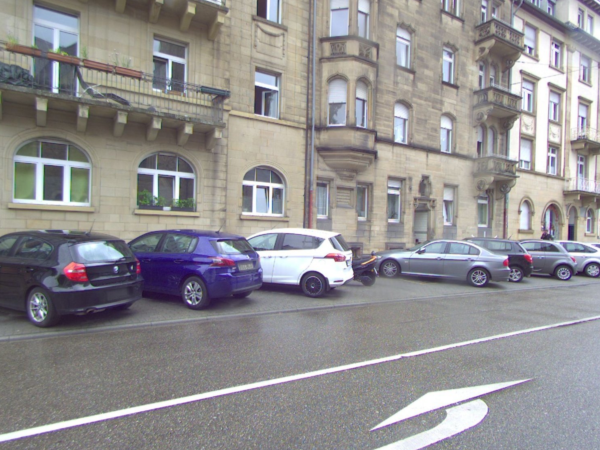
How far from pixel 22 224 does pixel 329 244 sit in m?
8.51

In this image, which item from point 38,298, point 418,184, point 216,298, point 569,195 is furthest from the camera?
point 569,195

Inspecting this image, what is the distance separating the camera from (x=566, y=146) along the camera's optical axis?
98.9 ft

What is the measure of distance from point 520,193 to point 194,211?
2204cm

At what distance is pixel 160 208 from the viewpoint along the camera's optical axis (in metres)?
12.9

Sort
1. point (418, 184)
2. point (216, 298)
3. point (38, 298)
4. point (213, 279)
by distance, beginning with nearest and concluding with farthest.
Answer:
point (38, 298) < point (213, 279) < point (216, 298) < point (418, 184)

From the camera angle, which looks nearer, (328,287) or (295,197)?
(328,287)

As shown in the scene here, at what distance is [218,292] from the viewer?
24.9 ft

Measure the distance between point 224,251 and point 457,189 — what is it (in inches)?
717

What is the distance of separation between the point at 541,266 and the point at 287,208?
1064 cm

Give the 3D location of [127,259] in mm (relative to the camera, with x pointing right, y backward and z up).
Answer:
(-2986, -6754, -578)

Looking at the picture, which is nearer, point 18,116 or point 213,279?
point 213,279

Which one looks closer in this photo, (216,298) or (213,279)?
(213,279)

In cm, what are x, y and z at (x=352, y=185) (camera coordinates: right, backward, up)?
(233, -1831, 172)

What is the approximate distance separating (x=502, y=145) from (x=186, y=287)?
76.8 feet

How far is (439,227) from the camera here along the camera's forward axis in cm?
2182

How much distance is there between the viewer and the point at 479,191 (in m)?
24.4

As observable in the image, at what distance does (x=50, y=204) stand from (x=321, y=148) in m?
10.2

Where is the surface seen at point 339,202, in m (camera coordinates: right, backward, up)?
(1.73, -17.99, 0.94)

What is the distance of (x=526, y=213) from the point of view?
88.8ft

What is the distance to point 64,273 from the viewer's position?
5.83 meters

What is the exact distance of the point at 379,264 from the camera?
11570 millimetres

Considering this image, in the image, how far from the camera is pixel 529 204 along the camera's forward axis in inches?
1069
